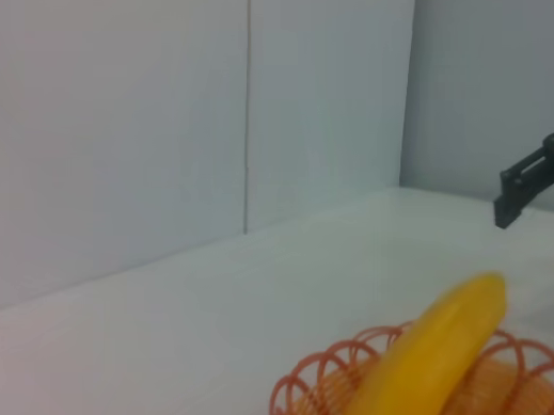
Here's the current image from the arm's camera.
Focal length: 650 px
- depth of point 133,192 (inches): 22.1
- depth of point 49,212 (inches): 19.7
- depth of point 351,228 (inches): 28.8
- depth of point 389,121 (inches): 35.7
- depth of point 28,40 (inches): 18.1
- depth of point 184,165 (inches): 23.7
